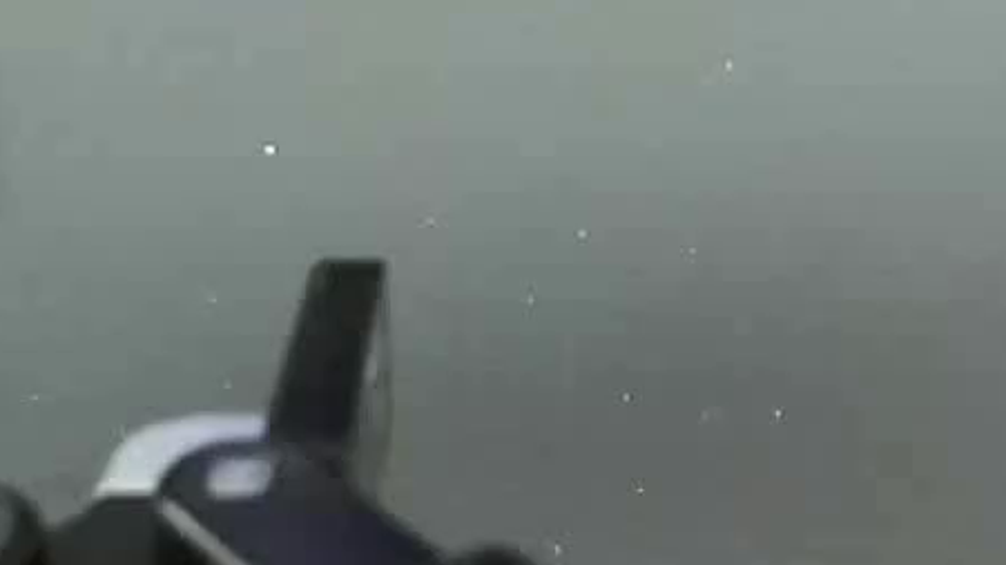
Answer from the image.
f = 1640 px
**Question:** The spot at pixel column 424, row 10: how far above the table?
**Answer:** 0 mm

